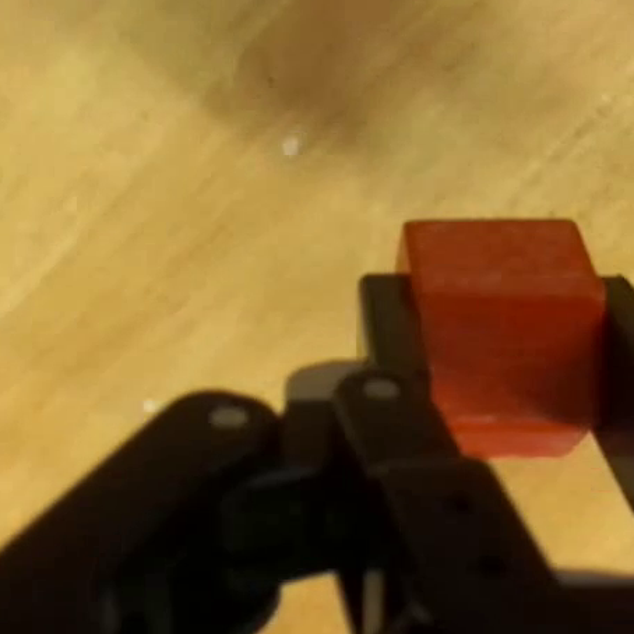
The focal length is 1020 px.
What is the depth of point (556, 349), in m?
0.156
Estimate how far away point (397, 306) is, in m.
0.153
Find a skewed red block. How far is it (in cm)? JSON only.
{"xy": [506, 285], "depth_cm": 15.7}
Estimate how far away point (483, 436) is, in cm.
15.8
